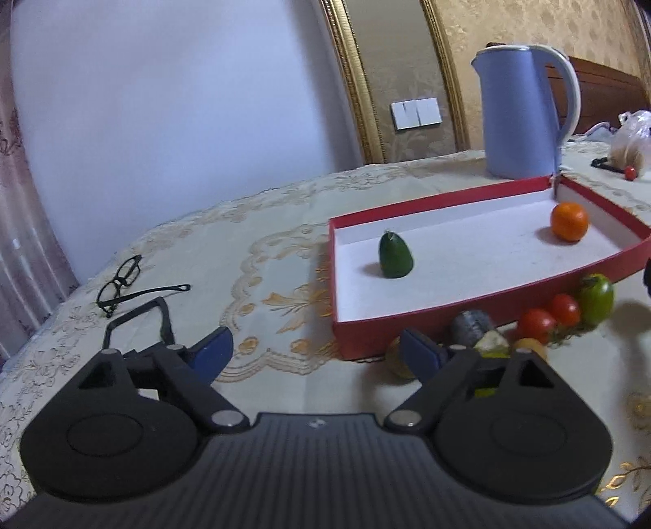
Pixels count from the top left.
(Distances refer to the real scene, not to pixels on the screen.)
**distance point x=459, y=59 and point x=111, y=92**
124.5 centimetres

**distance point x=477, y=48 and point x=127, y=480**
133.2 centimetres

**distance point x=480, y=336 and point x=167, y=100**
104.5 centimetres

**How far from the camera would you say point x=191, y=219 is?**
69.5 centimetres

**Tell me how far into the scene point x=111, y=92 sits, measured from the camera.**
74.6 centimetres

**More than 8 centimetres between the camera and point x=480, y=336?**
yes

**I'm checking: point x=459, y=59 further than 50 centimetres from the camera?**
yes

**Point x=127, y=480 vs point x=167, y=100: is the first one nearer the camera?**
yes

